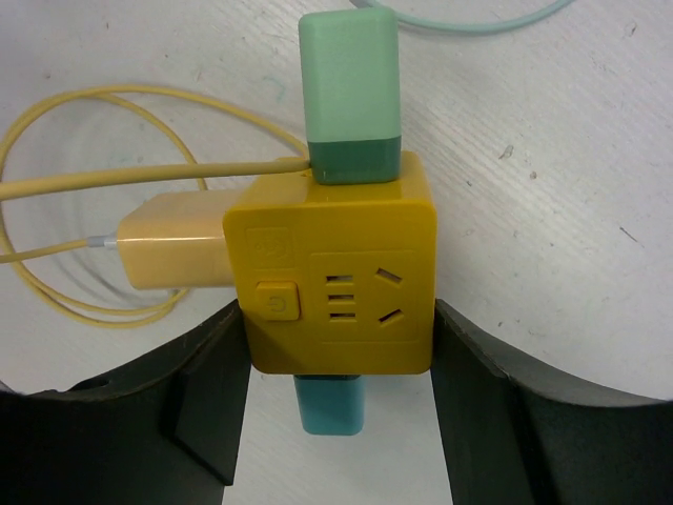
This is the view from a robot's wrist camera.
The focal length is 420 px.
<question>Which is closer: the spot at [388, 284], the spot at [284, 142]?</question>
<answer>the spot at [388, 284]</answer>
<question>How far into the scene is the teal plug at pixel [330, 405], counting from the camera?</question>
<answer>roughly 14.8 cm</answer>
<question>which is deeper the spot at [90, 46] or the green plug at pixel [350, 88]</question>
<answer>the spot at [90, 46]</answer>
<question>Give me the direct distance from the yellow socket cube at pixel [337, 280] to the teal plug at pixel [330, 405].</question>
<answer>roughly 5.5 cm</answer>
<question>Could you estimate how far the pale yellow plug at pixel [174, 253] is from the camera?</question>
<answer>roughly 13.2 cm</answer>
